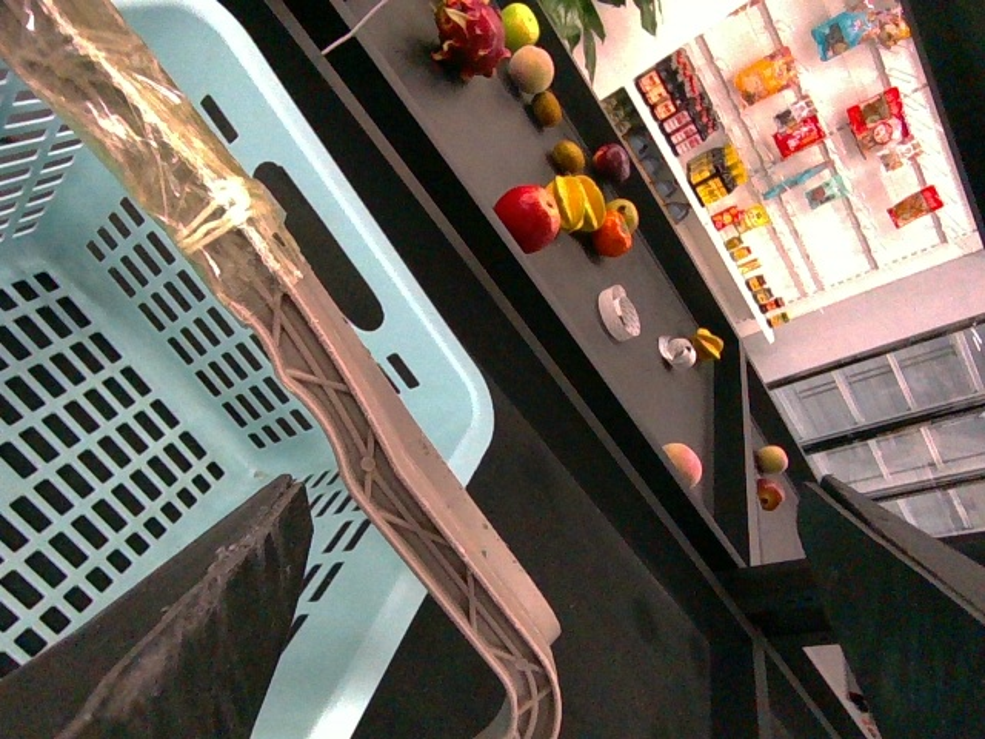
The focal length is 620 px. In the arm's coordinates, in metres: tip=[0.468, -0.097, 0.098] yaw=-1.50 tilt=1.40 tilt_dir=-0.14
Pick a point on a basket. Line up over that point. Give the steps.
Basket: at (148, 416)
Going straight down, the gripper lands at: (392, 556)
Offset right in the image ≈ 0.023 m (as if seen from straight overhead; perspective puts the point's pixel left of the landing spot)
Offset up in the image ≈ 0.200 m
Image right, in the arm's axes = (cos(yaw), sin(yaw)) = (cos(-1.50), sin(-1.50)) = (0.071, -0.997)
Image up, in the arm's axes = (-sin(yaw), cos(yaw)) = (0.997, 0.071)
Move = offset right * image right + offset up * image up = 0.023 * (0.071, -0.997) + 0.200 * (0.997, 0.071) = (0.201, -0.009) m
Goal = tip + move = (0.468, -0.097) + (0.201, -0.009) = (0.669, -0.106) m
Length of the move = sqrt(0.201^2 + (-0.009)^2) = 0.201 m
Lined up to begin with (within 0.02 m)? 0.201 >= 0.02, so no
